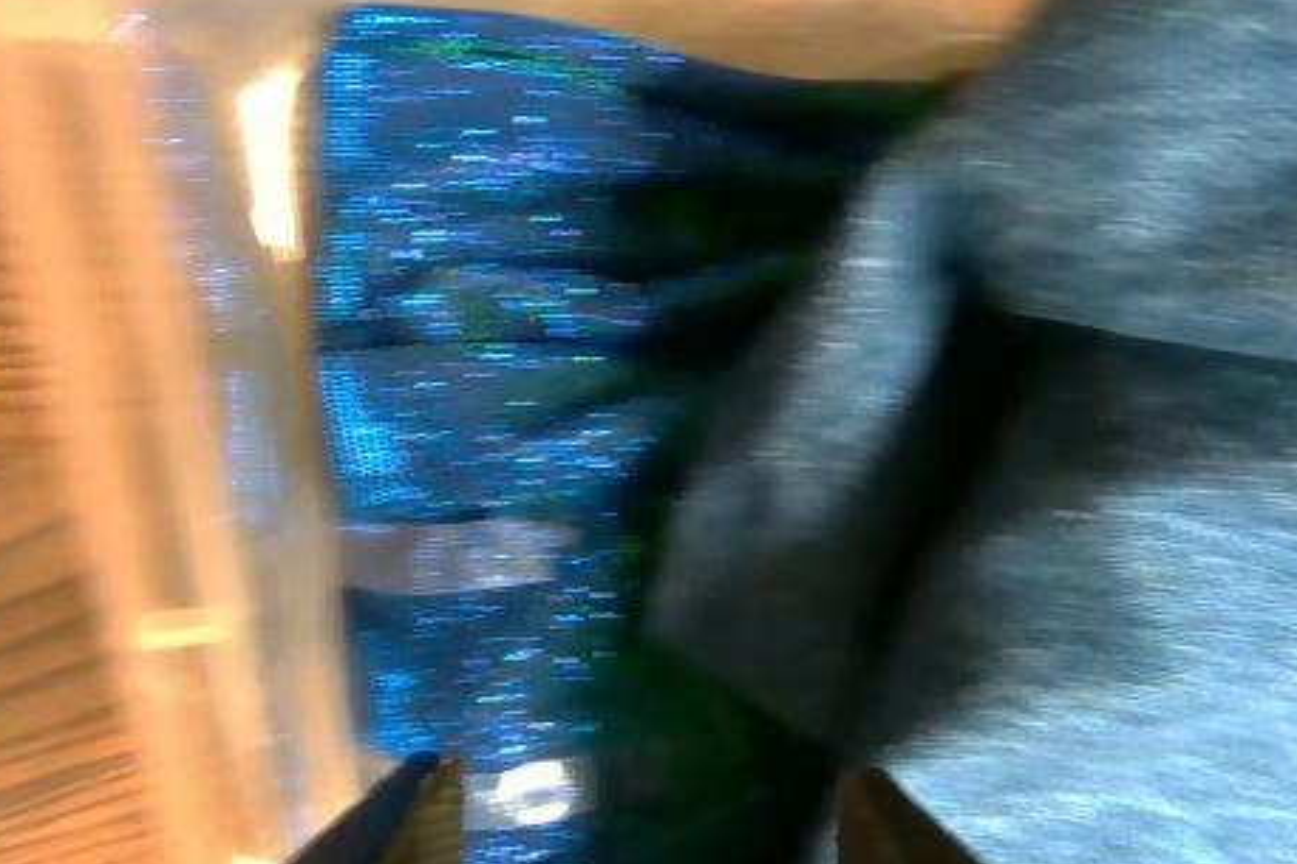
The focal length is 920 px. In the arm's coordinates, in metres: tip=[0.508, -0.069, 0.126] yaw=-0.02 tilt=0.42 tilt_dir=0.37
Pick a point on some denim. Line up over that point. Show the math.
Denim: at (1108, 542)
Spot straight below the gripper: (483, 558)
Offset right in the picture ≈ 0.048 m
Offset up in the picture ≈ 0.026 m
Picture right, in the arm's axes = (cos(yaw), sin(yaw)) = (cos(-0.02), sin(-0.02)) = (1.000, -0.020)
Picture up, in the arm's axes = (-sin(yaw), cos(yaw)) = (0.020, 1.000)
Move = offset right × picture right + offset up × picture up = 0.048 × (1.000, -0.020) + 0.026 × (0.020, 1.000) = (0.049, 0.025) m
Goal = tip + move = (0.508, -0.069) + (0.049, 0.025) = (0.557, -0.044) m
Distance to move = √(0.049² + 0.025²) = 0.055 m
Lined up before the move (within 0.02 m)? 0.055 ≥ 0.02, so no
